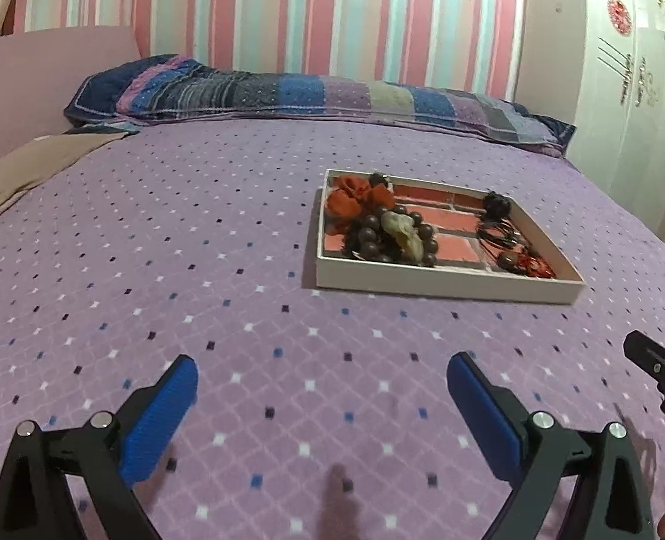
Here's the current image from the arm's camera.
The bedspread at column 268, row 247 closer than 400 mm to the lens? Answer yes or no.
yes
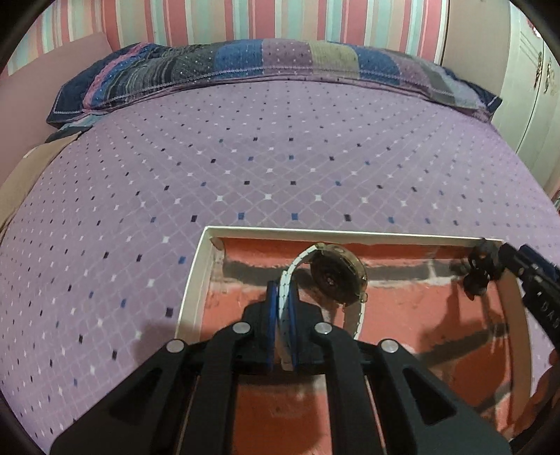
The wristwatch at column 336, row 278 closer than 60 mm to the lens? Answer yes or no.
no
